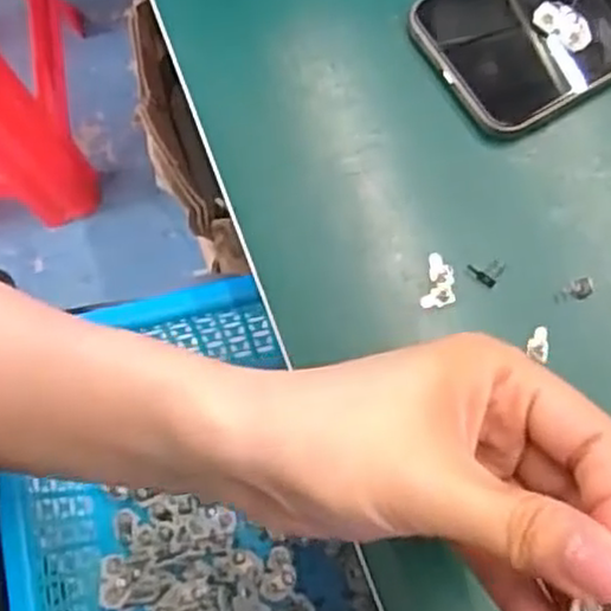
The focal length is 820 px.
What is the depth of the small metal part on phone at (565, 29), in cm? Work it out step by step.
Edge pixels: (536, 8), (591, 41)
Real span across the view ≈ 2.9 cm
Span in the image = √((591 − 536)² + (41 − 8)²) = 64 px
Depth = focal length × real span ÷ span in the image = 820 × 2.9 ÷ 64 = 37.2 cm
